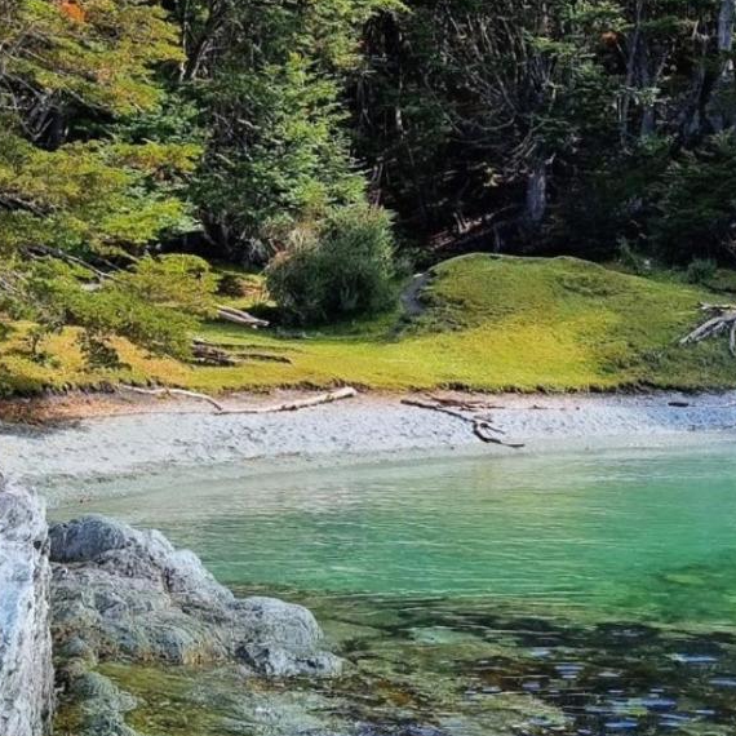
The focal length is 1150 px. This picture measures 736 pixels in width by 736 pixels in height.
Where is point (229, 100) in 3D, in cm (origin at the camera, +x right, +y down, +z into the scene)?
(-465, -903, 3892)

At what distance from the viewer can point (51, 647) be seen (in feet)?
26.9

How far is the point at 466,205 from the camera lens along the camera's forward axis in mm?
51574

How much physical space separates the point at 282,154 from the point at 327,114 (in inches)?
213

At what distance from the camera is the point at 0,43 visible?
70.9 feet

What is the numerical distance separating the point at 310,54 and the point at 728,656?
3764 cm

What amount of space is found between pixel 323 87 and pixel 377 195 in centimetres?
645

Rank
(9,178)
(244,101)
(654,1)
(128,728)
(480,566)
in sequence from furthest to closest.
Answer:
(654,1), (244,101), (9,178), (480,566), (128,728)

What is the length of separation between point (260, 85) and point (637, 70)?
59.3ft

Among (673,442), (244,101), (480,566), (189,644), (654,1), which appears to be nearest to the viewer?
(189,644)

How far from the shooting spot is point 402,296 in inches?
1477

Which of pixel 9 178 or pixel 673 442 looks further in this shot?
pixel 673 442

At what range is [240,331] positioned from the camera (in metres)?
33.5

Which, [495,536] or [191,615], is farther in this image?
[495,536]

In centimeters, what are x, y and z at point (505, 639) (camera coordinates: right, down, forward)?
(127, 250, 1051)

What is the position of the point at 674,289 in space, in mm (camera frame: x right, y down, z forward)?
(10010, -2550, 36922)

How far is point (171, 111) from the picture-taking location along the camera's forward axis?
121 feet

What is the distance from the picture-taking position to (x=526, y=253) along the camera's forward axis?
47496mm

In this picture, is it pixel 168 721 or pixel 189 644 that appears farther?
pixel 189 644

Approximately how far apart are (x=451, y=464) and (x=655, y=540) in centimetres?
810

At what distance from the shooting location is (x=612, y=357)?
32.7 metres

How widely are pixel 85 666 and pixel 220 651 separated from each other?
127 centimetres

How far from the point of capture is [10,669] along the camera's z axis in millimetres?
6434
